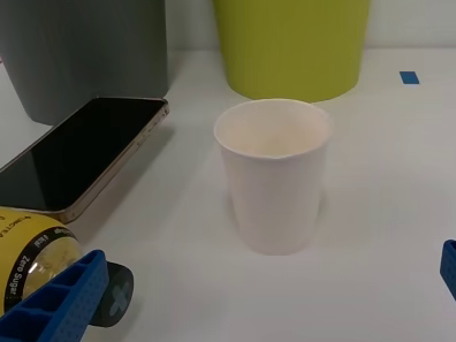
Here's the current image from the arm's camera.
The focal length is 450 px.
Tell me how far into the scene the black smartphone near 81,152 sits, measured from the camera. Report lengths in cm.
33

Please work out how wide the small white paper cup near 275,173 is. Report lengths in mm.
58

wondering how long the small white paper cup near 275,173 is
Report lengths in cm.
10

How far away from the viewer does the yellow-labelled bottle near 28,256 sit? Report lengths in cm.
21

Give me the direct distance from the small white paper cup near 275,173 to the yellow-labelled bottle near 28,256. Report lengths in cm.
13

